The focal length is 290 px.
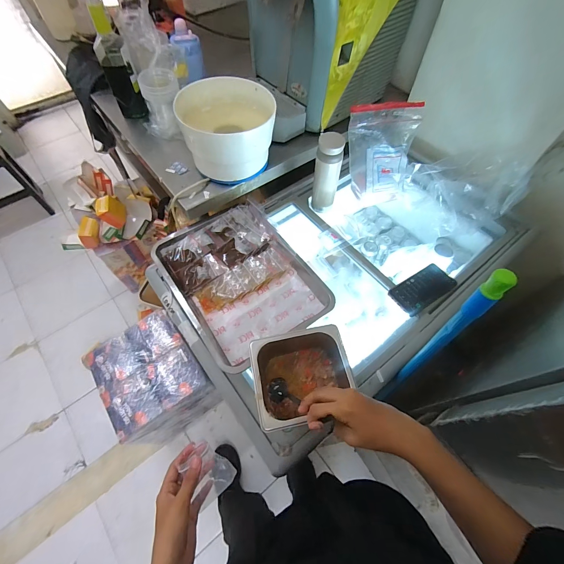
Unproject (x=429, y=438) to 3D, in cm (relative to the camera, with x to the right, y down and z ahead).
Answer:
(16.3, 17.2, 32.2)

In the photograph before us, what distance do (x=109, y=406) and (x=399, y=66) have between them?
4.811 ft

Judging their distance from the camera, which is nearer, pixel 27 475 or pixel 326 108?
pixel 326 108

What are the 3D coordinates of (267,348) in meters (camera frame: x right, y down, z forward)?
(-0.031, 0.136, 0.605)

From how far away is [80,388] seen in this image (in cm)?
140.0

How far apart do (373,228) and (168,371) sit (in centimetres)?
92.9

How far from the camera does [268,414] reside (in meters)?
0.481

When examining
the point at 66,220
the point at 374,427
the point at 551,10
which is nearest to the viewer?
the point at 374,427

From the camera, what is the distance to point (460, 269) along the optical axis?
84.1 centimetres

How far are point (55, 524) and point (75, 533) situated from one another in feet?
0.323

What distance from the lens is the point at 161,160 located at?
851 millimetres

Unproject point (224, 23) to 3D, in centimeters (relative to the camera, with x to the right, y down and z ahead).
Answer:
(-25.3, -112.8, 127.8)

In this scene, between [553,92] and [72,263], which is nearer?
[553,92]

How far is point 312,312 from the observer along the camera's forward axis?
0.673 meters

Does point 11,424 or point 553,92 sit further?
point 11,424

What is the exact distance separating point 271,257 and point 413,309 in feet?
1.180

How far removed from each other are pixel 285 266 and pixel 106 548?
1.336 meters

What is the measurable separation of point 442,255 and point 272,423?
0.677 meters

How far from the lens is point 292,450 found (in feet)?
1.752

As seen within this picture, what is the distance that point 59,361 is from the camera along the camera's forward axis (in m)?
1.466

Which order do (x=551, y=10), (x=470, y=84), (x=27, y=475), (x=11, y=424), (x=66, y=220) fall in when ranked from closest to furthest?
(x=551, y=10) → (x=470, y=84) → (x=27, y=475) → (x=11, y=424) → (x=66, y=220)

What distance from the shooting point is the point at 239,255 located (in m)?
0.740

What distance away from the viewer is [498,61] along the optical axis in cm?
74.2
